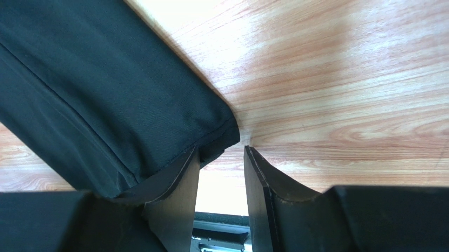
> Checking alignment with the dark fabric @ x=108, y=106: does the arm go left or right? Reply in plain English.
Measured against the claw, the dark fabric @ x=108, y=106 lies left.
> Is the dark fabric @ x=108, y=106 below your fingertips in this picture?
No.
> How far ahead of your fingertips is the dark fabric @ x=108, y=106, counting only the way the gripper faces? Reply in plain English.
Only counting the approach direction, the dark fabric @ x=108, y=106 is forward of the fingertip plane by 4.3 centimetres.
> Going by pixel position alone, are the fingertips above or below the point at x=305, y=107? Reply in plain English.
In the frame, the fingertips are below the point at x=305, y=107.
